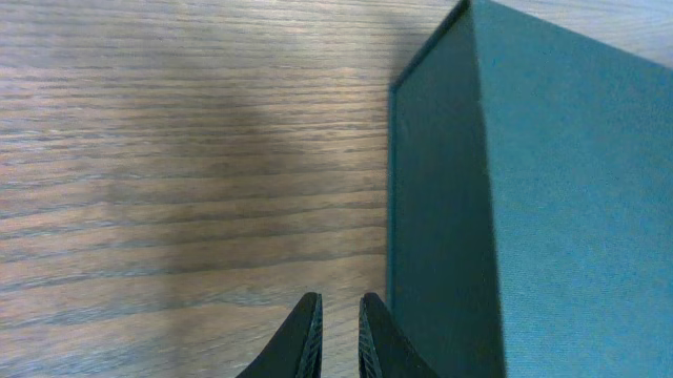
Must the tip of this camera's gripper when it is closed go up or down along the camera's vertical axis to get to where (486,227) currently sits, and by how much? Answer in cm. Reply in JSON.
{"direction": "up", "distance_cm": 2.0}

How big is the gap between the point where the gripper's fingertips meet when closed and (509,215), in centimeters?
7.2

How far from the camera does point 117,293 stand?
0.479ft

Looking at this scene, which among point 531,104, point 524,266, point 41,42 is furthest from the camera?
point 41,42

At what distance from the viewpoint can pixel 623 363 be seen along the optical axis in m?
0.118

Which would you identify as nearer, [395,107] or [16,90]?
[16,90]

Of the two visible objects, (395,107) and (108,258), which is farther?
(395,107)

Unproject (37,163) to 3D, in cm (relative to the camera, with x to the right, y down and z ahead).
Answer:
(-13.5, -1.2, 15.1)

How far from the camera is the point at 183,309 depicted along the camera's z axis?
15.2cm

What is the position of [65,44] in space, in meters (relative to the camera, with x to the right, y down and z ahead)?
(-0.138, -0.073, 0.170)

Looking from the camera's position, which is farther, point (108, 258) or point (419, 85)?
point (419, 85)

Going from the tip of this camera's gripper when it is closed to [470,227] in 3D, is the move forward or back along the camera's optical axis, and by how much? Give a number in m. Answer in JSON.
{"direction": "forward", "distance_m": 0.034}

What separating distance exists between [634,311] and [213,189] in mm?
186

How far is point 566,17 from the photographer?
13.24 inches

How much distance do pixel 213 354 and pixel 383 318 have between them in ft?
0.358

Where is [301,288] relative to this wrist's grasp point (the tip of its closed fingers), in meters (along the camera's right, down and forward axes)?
(-0.018, 0.016, 0.077)

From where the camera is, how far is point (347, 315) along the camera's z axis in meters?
0.176

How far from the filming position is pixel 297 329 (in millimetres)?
71

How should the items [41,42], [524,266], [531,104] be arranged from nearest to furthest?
[524,266]
[531,104]
[41,42]

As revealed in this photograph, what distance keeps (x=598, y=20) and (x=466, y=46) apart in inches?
12.61

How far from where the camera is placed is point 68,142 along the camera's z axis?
0.157m

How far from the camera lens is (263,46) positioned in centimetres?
20.8

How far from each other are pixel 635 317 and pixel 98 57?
0.266 m

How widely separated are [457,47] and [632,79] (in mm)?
98

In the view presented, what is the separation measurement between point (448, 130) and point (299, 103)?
0.304 ft

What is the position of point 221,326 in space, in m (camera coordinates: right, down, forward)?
(-0.054, 0.063, 0.156)

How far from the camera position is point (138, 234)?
15.5cm
